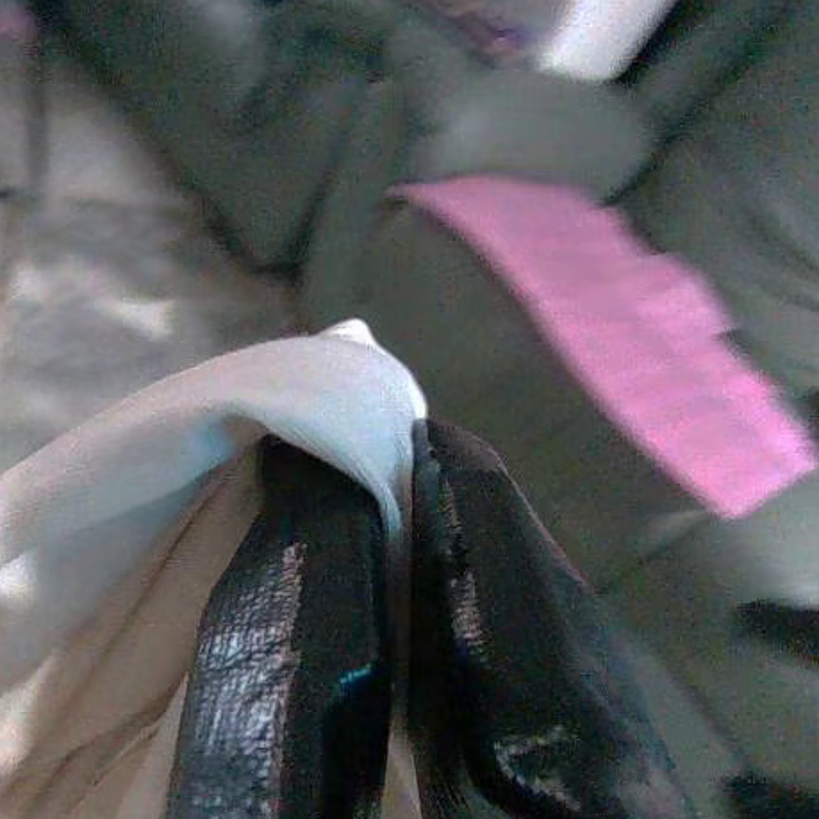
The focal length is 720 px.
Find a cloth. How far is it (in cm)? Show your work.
Pixel: (634, 322)
Endpoints: (495, 177), (786, 486)
Apparent size = √((786 − 495)² + (486 − 177)²) = 424 px
Actual size ≈ 51.9 cm
Depth = focal length × actual size / apparent size = 720 × 51.9 / 424 = 88.1 cm
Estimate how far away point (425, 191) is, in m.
0.898
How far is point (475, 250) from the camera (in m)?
0.853
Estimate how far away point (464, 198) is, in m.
0.899
